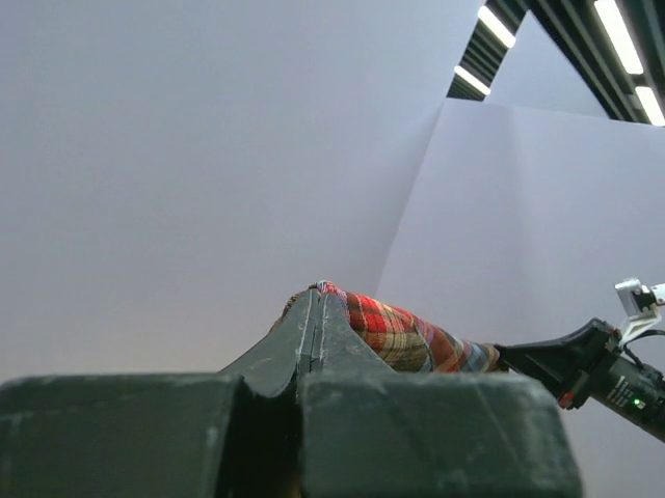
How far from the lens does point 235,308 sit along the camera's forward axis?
863 millimetres

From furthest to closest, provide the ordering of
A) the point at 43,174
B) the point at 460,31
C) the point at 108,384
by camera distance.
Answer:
the point at 460,31 → the point at 43,174 → the point at 108,384

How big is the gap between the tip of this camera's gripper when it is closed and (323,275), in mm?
842

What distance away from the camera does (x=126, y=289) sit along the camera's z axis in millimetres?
699

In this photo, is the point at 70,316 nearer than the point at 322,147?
Yes

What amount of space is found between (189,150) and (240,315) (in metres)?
0.371

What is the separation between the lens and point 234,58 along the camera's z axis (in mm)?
652

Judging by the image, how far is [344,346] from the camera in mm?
92

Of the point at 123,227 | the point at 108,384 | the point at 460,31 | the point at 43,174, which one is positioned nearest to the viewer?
the point at 108,384

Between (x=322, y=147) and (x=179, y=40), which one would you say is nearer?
(x=179, y=40)

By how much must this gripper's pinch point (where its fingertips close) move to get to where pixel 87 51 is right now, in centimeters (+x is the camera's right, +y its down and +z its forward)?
(-32.1, -28.5, 38.2)

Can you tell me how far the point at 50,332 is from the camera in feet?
2.124

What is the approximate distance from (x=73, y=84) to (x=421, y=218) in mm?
773

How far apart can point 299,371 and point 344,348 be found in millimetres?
15

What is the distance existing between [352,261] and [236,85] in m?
0.516

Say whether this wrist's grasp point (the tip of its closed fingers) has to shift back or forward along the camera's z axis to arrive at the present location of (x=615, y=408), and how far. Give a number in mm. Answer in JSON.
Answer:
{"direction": "forward", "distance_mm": 273}

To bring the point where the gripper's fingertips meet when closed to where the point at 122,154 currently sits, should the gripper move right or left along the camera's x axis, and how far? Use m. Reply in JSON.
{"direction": "left", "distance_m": 0.315}

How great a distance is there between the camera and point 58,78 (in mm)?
524

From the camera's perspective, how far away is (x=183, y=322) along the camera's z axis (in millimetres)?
794

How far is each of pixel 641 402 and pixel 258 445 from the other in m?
0.498

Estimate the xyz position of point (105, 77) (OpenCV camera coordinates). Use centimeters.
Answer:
(-31.7, -24.5, 55.5)

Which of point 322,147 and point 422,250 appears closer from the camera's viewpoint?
point 322,147

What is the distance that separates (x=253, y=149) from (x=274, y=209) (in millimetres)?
132

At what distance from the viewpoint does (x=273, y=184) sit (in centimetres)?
79.6

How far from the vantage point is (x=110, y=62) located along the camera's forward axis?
55.2 centimetres

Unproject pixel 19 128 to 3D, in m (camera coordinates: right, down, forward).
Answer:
(-0.409, -0.164, 0.520)

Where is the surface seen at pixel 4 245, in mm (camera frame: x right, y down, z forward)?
(-464, -13, 564)
